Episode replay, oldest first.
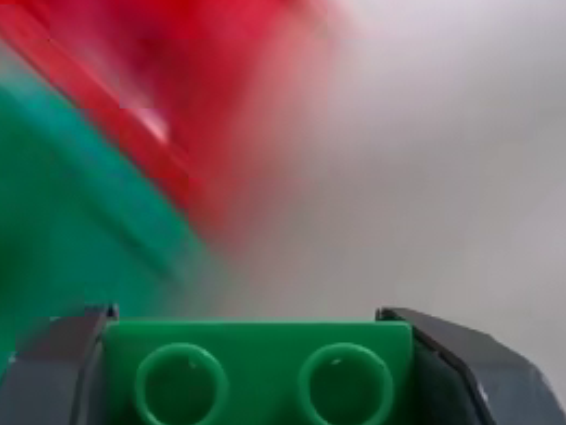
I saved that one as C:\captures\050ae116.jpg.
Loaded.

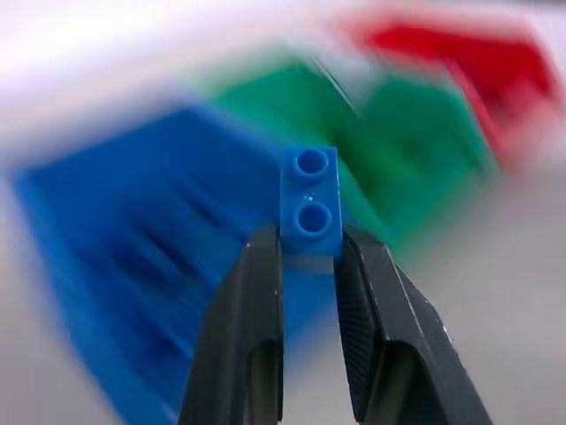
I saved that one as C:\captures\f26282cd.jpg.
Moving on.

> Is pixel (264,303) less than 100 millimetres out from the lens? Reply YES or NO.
YES
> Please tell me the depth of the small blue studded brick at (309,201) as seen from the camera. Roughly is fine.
89 millimetres
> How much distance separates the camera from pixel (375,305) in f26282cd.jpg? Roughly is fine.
62 millimetres
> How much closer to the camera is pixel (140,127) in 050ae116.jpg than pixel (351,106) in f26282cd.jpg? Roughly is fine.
68 millimetres
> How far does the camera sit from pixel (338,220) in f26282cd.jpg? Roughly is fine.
87 millimetres
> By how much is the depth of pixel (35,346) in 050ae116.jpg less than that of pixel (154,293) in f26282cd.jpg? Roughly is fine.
121 millimetres
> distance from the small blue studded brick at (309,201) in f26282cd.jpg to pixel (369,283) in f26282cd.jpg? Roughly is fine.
30 millimetres
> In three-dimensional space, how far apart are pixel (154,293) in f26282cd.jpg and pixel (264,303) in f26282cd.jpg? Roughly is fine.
156 millimetres
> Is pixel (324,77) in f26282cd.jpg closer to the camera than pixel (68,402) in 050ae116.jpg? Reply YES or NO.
NO
